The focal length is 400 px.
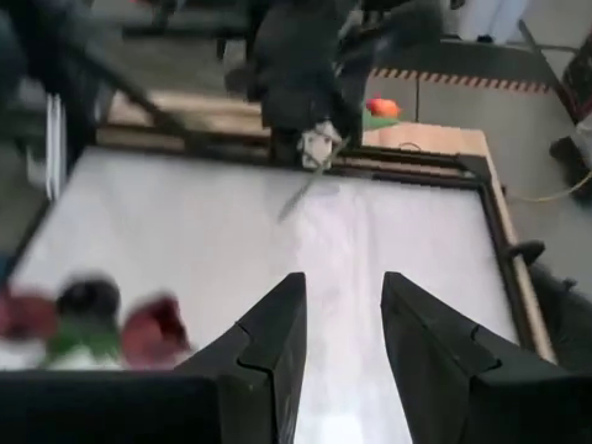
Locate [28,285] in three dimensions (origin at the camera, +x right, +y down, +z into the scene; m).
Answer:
(-0.375, 0.089, 0.564)

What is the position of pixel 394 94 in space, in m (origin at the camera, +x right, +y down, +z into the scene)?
(0.597, -0.773, 2.391)

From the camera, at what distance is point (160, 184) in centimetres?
69.3

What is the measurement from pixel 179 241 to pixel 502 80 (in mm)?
2662

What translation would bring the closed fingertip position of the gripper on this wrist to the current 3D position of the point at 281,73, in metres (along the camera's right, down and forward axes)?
(-0.026, -0.144, 0.227)

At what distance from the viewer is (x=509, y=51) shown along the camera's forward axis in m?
2.804

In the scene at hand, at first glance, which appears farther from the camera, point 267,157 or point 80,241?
point 267,157

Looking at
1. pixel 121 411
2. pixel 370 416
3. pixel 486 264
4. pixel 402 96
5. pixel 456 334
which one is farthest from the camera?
pixel 402 96

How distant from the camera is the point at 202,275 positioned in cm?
59.2

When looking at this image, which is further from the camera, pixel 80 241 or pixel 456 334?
pixel 80 241

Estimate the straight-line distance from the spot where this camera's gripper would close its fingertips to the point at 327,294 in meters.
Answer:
0.485

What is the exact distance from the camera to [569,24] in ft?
10.214

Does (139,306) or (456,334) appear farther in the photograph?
(139,306)

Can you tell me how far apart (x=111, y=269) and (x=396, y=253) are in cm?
43.5

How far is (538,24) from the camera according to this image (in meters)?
3.081

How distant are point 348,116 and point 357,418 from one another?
1.183 feet

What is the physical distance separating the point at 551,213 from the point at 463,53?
4.700ft

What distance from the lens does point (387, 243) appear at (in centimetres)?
64.5

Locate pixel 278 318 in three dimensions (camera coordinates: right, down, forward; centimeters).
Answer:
(-0.3, 1.8, 7.5)

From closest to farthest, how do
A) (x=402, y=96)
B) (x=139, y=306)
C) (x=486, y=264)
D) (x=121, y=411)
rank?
1. (x=121, y=411)
2. (x=139, y=306)
3. (x=486, y=264)
4. (x=402, y=96)

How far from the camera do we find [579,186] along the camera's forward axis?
6.592ft

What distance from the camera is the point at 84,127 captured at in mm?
703

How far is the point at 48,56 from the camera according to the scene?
1.908ft

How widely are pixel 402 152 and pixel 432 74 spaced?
2.072 m

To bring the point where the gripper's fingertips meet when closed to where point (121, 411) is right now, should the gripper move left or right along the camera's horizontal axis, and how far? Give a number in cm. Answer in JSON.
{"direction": "left", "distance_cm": 2.9}

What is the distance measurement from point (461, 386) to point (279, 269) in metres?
0.550

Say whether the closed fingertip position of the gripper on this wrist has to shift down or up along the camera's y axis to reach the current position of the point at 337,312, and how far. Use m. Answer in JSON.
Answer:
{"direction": "down", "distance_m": 0.110}
